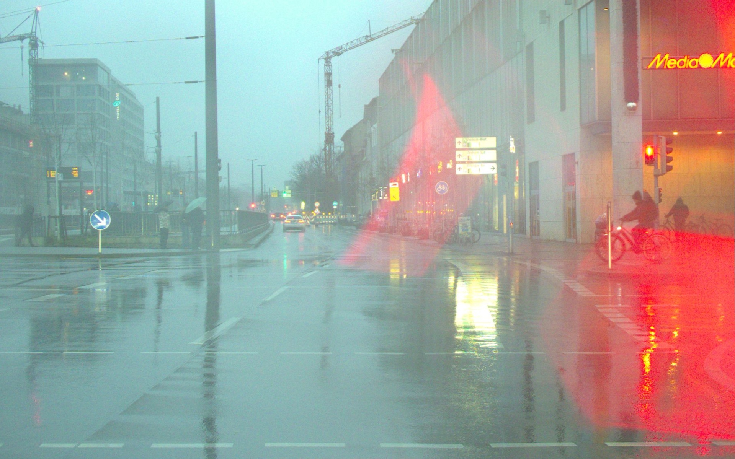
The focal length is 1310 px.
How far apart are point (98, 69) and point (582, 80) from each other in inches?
843

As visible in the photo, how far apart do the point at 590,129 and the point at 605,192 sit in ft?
8.18

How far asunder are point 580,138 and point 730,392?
42.5 meters

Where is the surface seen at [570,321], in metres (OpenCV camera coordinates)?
(8.85, 4.14, 56.37)

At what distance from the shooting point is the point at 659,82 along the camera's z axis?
1905 inches

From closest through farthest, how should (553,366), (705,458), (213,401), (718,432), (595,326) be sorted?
(705,458) < (718,432) < (213,401) < (595,326) < (553,366)

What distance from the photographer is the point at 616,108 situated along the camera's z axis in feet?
159

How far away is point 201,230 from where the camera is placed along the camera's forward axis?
158ft

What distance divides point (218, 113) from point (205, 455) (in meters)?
38.3

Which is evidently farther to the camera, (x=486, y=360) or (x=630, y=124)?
(x=486, y=360)

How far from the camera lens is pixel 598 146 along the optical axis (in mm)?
50848

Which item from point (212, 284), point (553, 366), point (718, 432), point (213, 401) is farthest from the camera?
point (553, 366)

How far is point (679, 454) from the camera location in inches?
319

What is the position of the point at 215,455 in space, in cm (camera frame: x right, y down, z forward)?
(-92, 140, 802)

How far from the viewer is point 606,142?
50849 millimetres

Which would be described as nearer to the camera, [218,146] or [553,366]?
[218,146]

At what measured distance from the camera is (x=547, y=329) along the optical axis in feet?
185

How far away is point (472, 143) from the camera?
186 ft

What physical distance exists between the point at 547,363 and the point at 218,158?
735 inches

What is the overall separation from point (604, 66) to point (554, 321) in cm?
1282

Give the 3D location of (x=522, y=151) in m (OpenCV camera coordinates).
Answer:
(6.81, -3.13, 56.57)

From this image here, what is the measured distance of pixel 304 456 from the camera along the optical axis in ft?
25.7

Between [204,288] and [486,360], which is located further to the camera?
[486,360]
